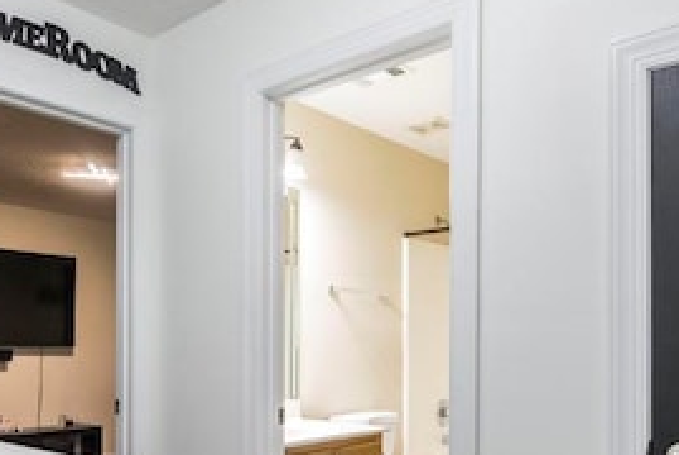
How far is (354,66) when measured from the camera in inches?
91.4

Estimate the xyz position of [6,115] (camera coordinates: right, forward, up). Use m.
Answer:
(-1.61, 3.24, 0.52)

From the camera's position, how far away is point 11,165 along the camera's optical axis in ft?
12.6

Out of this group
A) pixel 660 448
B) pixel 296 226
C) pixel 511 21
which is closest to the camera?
pixel 660 448

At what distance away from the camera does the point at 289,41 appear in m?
2.49

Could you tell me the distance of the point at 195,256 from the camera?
103 inches

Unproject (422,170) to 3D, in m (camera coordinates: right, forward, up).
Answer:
(0.58, 5.06, 0.36)

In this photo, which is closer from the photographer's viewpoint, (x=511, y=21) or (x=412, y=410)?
(x=511, y=21)

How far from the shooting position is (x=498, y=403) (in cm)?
180

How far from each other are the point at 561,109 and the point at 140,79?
1.78 meters

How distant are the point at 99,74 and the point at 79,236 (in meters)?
2.49

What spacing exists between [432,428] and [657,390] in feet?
10.5

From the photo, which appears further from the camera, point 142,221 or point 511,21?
point 142,221

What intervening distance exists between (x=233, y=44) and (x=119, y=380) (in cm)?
138

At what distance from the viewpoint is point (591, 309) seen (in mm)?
1705

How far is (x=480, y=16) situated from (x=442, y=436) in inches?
133

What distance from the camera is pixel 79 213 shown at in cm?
484

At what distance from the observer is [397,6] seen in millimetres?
2214

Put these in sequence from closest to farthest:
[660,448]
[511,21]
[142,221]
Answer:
[660,448], [511,21], [142,221]

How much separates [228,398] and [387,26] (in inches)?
53.9

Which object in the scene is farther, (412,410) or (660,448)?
(412,410)

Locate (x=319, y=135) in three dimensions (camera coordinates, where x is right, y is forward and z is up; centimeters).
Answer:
(-14, 412, 50)

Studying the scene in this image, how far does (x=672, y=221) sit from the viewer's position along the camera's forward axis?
1.64 m
